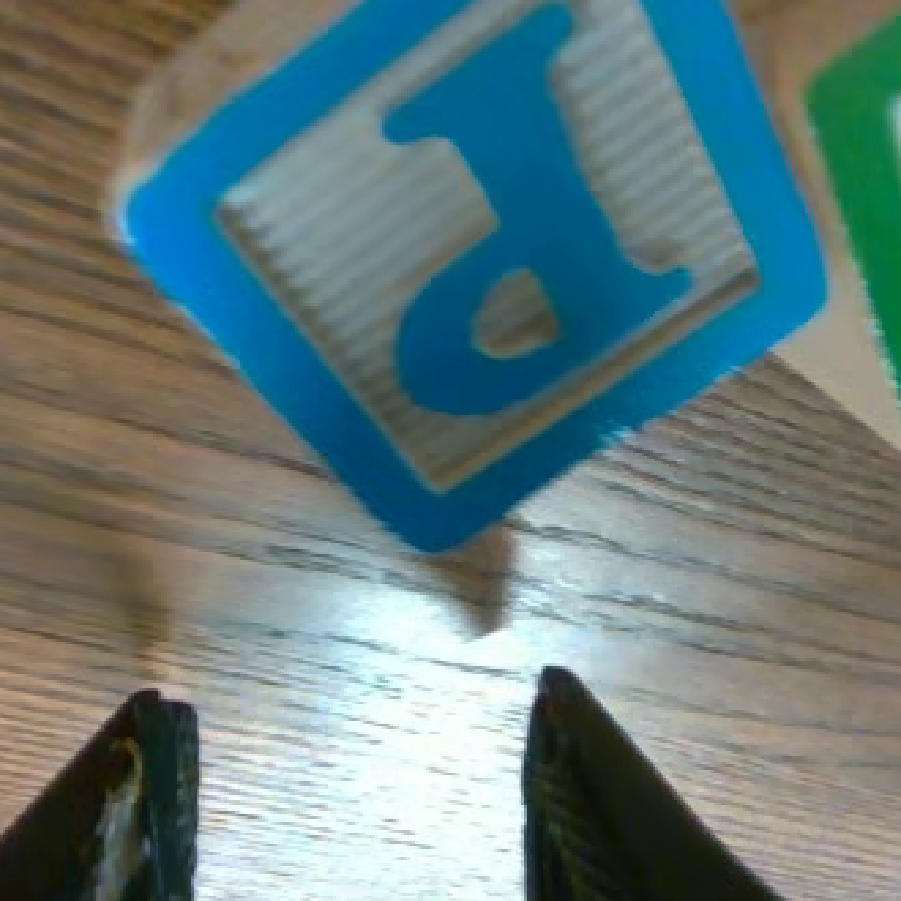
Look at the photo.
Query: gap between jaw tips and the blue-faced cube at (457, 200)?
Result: 6.8 centimetres in a straight line.
